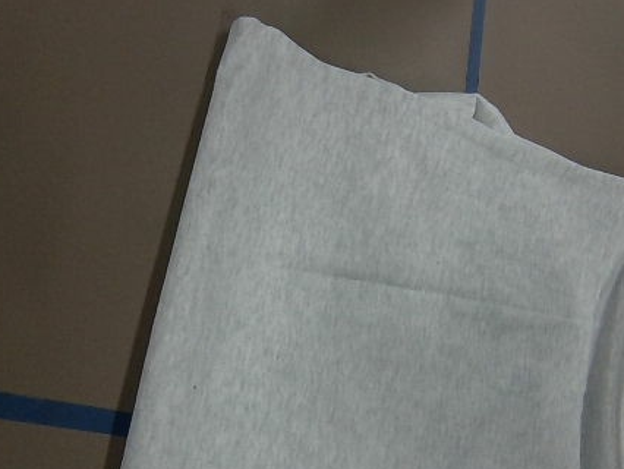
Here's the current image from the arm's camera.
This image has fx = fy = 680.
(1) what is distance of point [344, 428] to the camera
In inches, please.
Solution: 13.4in
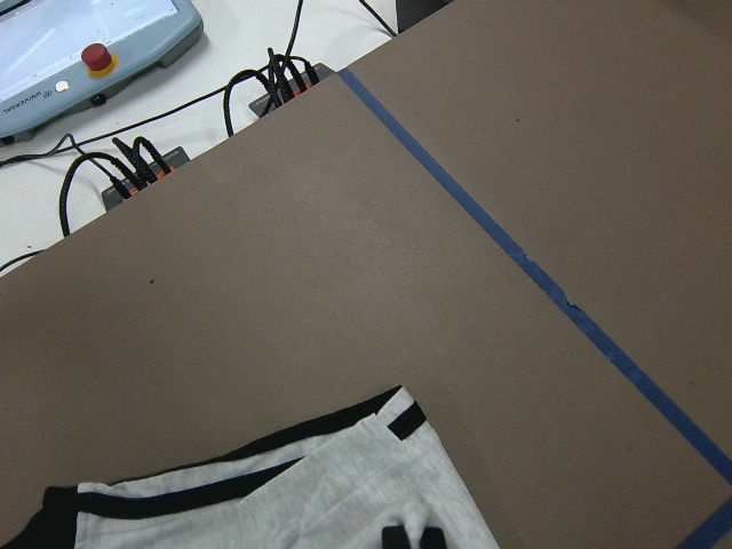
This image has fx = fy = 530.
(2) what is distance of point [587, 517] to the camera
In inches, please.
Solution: 11.1in
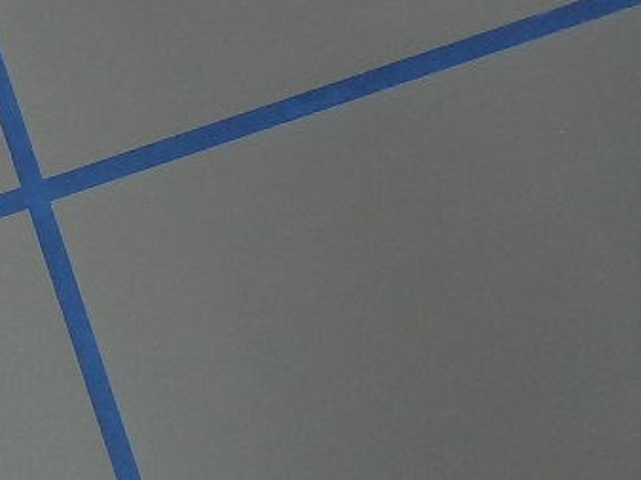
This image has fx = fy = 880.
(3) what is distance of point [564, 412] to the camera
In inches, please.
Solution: 16.0in
